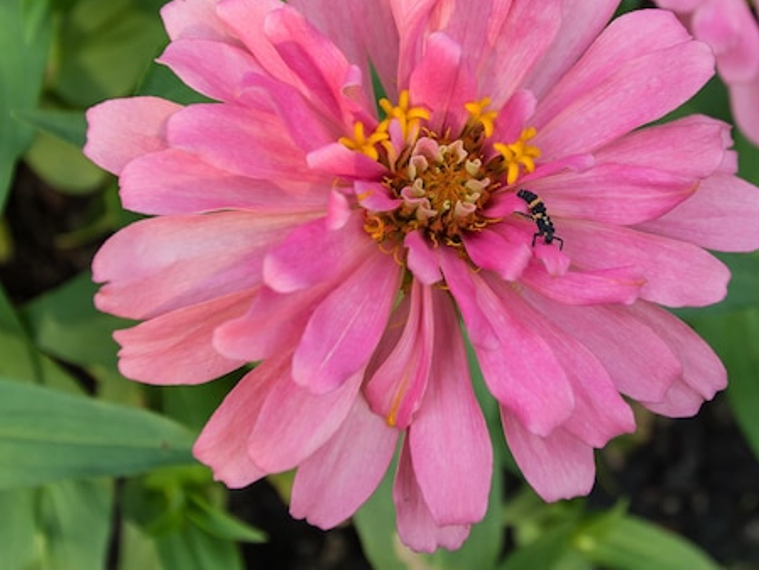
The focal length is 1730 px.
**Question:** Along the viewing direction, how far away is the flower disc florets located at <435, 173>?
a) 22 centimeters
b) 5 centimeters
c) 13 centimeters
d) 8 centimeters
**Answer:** a

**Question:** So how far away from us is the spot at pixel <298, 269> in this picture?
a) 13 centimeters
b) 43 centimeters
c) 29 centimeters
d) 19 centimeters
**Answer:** d

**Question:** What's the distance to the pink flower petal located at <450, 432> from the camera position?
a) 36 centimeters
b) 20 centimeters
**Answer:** b

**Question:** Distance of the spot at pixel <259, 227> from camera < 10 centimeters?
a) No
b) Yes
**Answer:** a

